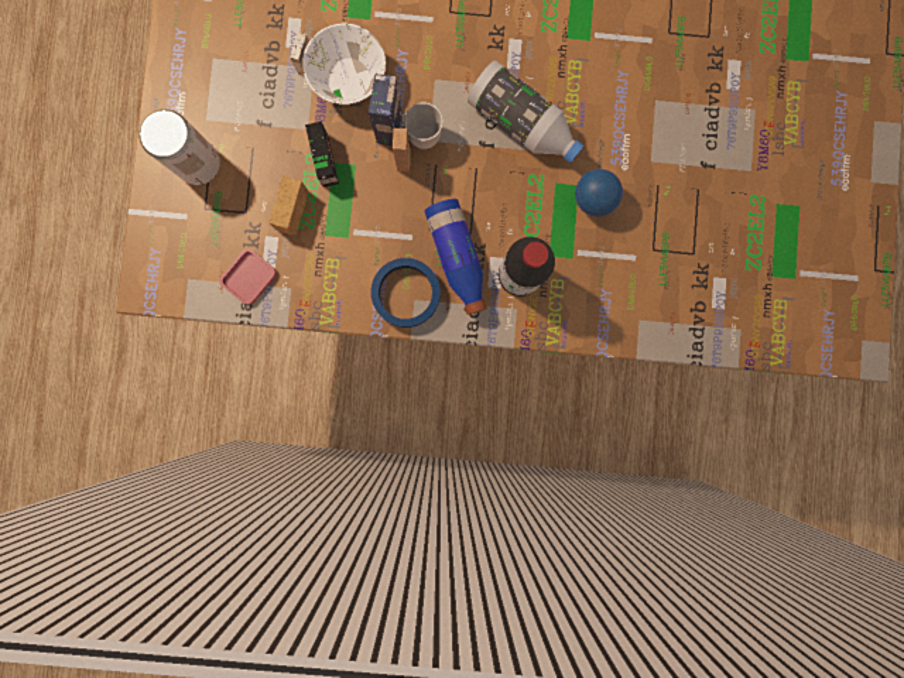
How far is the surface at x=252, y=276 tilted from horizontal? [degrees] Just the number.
0
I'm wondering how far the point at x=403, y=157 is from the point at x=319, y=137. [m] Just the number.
0.122
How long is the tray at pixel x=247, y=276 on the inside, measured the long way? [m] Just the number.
0.060
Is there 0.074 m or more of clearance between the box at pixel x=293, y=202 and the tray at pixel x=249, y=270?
no
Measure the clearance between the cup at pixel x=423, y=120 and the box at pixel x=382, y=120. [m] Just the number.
0.012
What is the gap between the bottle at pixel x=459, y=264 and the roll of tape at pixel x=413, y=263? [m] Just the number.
0.013
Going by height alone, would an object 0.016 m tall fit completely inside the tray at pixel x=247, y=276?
no
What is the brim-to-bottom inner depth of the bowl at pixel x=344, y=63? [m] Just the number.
0.049
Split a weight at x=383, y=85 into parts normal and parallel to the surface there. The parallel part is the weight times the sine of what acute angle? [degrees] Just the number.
0
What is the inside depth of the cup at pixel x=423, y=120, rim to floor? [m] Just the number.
0.057
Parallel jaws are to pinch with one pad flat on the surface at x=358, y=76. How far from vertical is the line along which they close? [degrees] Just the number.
0
